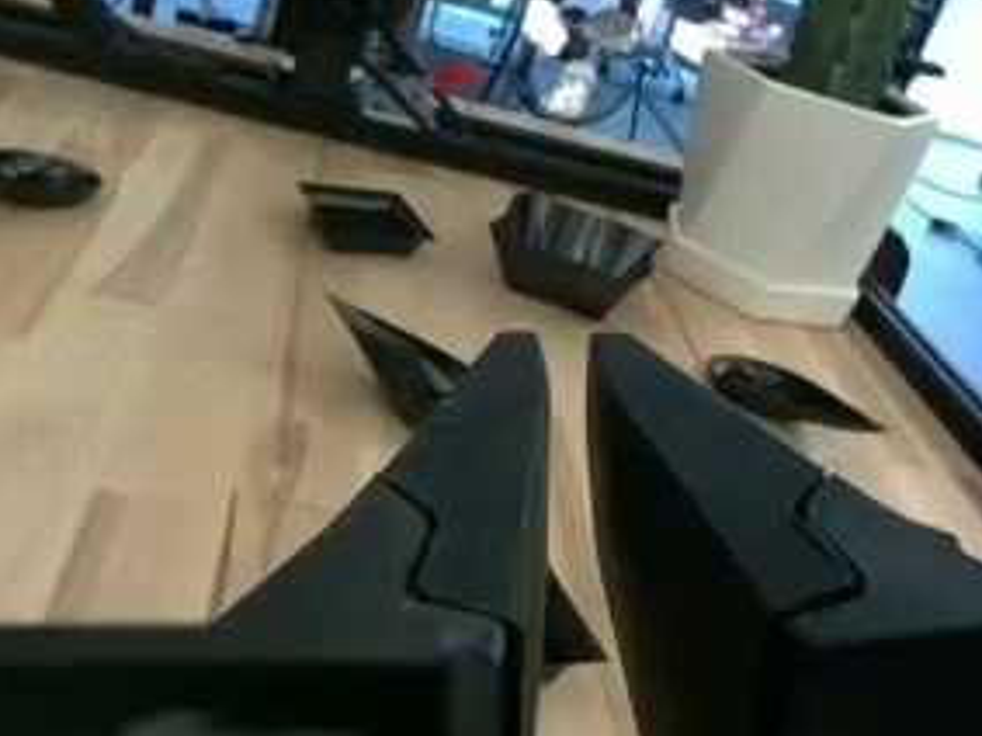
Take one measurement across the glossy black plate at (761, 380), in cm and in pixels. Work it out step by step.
Physical size ≈ 7.3 cm
Edges: (708, 361), (845, 429)
Apparent size = √((845 - 708)² + (429 - 361)²) = 153 px
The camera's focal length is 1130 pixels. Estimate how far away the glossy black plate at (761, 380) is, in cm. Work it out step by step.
Depth = focal length × physical size / apparent size = 1130 × 7.3 / 153 = 53.9 cm
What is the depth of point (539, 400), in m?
0.089
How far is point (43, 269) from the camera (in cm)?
48.7
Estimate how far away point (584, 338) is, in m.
0.580
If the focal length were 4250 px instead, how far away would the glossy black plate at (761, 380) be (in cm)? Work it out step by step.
Depth = focal length × physical size / apparent size = 4250 × 7.3 / 153 = 202.8 cm
